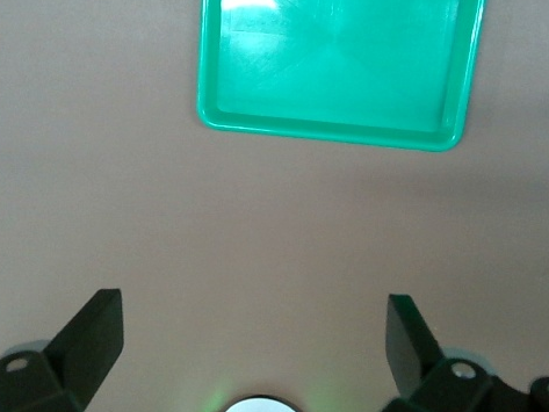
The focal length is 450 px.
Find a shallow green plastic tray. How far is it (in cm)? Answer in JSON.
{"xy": [340, 37], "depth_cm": 56.6}
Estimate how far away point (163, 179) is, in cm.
62.7
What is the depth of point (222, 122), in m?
0.583
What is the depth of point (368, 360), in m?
0.665
